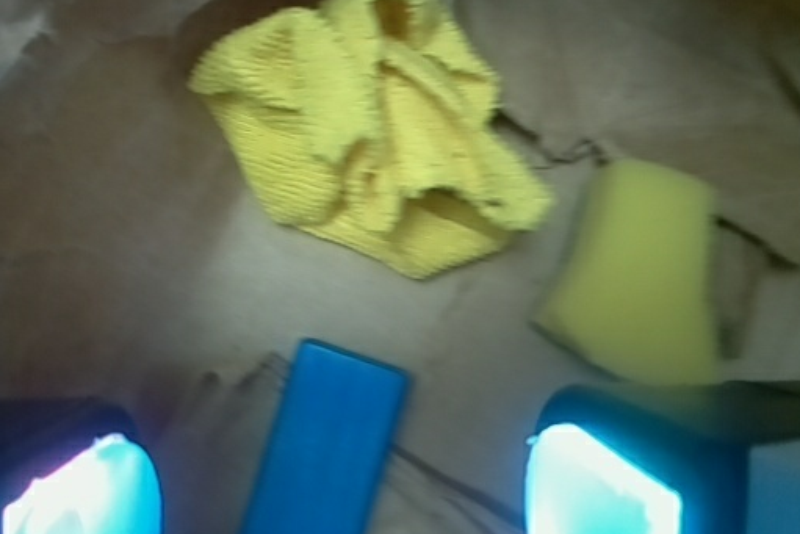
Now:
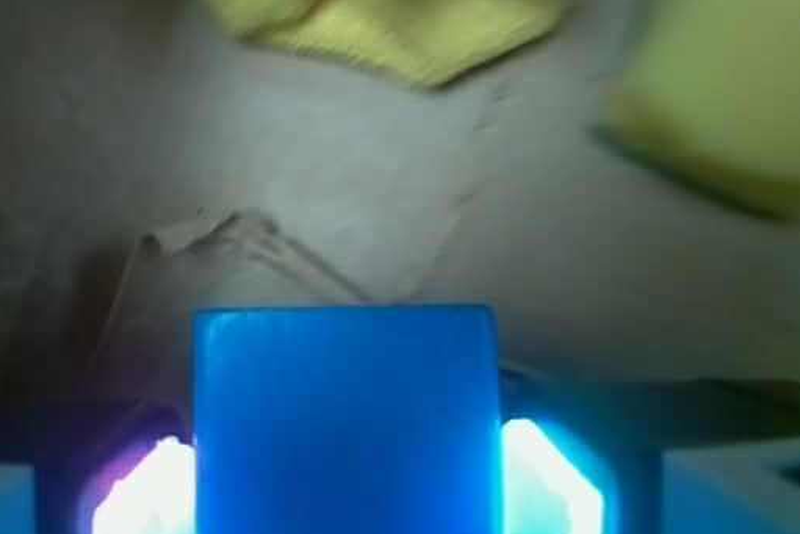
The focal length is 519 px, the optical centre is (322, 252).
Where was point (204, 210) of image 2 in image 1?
[239, 347]
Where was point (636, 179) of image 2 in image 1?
[561, 361]
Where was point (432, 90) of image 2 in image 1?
[416, 280]
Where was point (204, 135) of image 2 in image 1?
[244, 291]
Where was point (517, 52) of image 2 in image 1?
[481, 257]
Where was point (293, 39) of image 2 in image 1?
[317, 232]
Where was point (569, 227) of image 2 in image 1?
[508, 393]
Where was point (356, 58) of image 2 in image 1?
[362, 251]
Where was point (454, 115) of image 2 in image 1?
[431, 298]
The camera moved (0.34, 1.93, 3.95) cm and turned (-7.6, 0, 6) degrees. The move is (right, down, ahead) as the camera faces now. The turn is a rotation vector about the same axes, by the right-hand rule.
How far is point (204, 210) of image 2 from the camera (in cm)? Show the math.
In image 1: (239, 347)
Lens distortion: small
Corrected for the turn = (239, 347) rotated by (7.6, 0, -6) degrees = (247, 285)
Shift in y = 285 - 210 = 75 px
Pixels from centre = 285 - 252 = 33 px
Depth = (focal length * move down - pixels from centre * move ahead) / shift = (519 * 1.93 - 33 * 3.95) / 75 = (1001.67 - 130.35) / 75 = 871.32 / 75 = 11.6 cm
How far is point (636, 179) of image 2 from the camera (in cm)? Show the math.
In image 1: (561, 361)
Lens distortion: too large to triangulate
Depth ≈ 10.4 cm
